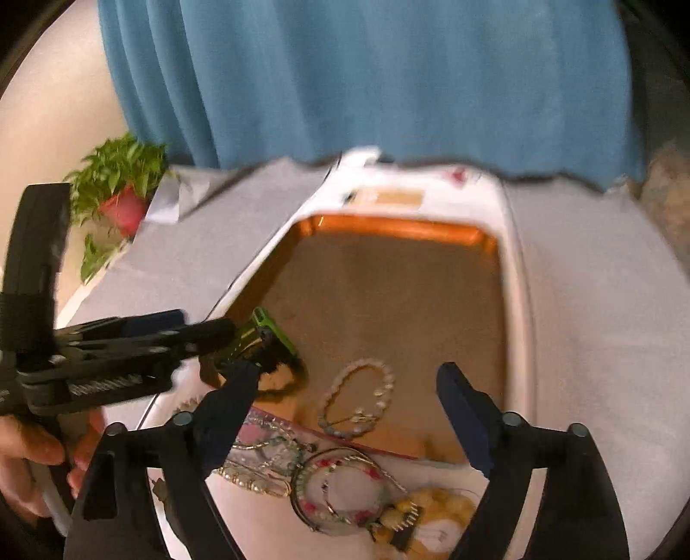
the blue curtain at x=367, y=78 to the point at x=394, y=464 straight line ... 54 cm
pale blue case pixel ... no pale blue case in this image
